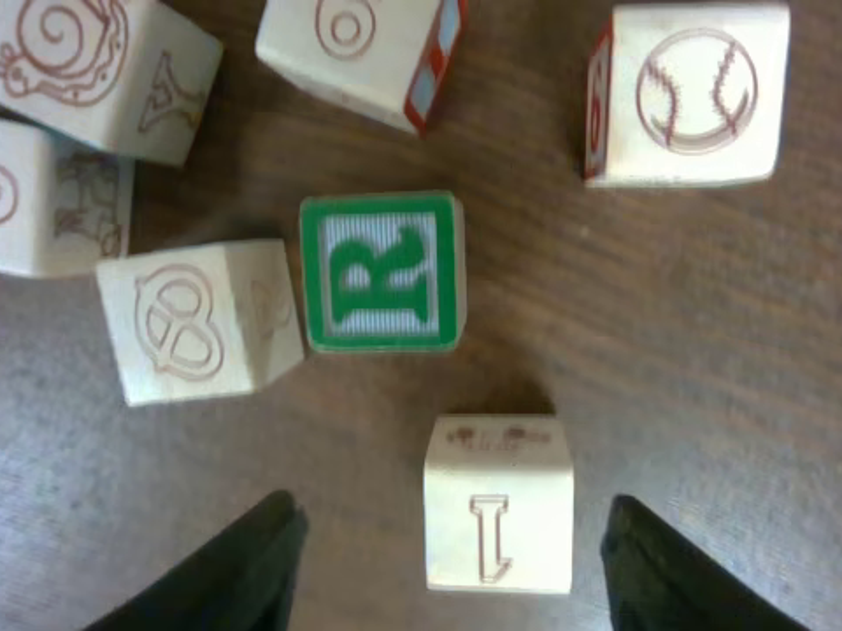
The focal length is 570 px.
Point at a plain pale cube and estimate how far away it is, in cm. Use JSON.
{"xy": [97, 67], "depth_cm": 10.8}
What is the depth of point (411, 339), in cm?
11.1
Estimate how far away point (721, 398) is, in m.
0.139
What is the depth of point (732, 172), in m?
0.103
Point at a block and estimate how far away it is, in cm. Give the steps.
Position in the image: (499, 472)
Edges: (425, 504), (572, 504)
Apparent span = 572 - 425 = 147 px
True span ≈ 2.9 cm
Distance = focal length · true span / apparent span = 570 · 2.9 / 147 = 11.2 cm
